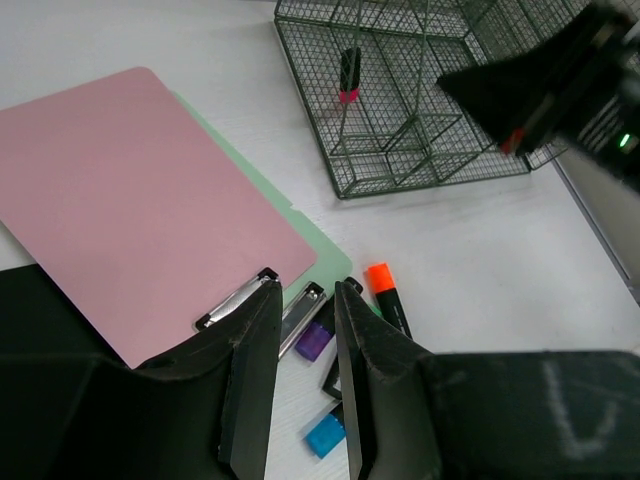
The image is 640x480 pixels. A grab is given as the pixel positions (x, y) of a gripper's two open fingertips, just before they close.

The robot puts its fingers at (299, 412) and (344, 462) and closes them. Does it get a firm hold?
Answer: Yes

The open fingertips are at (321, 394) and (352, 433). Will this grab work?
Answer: No

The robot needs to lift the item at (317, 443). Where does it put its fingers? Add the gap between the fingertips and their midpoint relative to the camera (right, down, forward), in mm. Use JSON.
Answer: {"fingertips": [[310, 415], [339, 453]], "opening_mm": 46, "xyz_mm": [2, 182, 375]}

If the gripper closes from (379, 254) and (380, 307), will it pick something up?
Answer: No

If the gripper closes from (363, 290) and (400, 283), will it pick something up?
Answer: Yes

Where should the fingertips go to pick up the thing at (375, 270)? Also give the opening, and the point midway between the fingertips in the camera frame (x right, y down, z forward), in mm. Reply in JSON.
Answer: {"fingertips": [[361, 301], [407, 291]], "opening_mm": 68, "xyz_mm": [74, 60, 461]}

